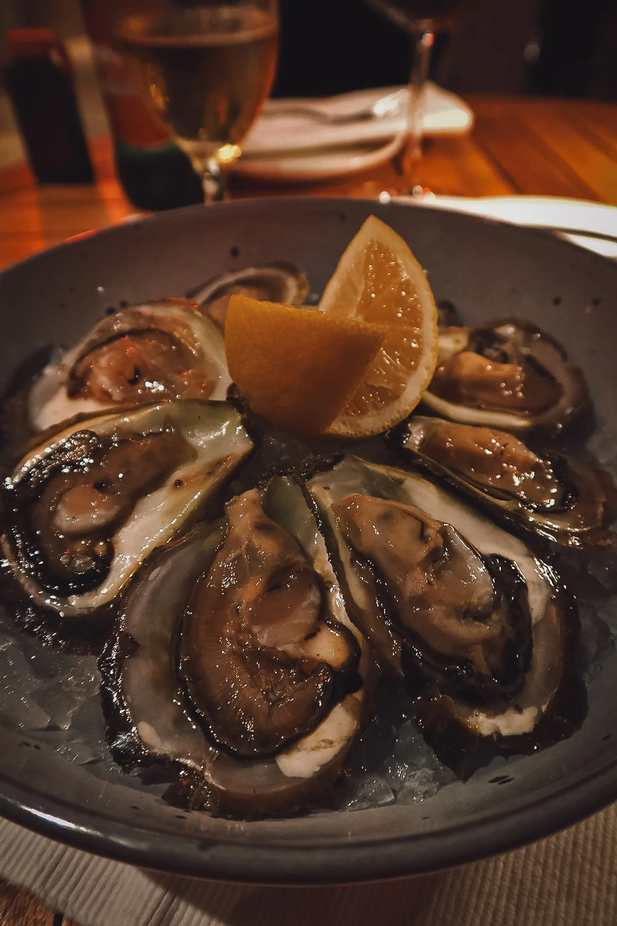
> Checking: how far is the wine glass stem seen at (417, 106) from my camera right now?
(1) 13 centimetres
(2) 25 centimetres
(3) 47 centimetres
(3)
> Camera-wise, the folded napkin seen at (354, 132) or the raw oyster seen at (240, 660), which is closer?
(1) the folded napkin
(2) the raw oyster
(2)
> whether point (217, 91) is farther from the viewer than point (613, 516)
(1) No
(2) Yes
(2)
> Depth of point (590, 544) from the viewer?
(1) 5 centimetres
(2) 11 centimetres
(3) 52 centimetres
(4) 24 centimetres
(4)
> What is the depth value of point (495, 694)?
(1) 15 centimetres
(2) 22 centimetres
(2)
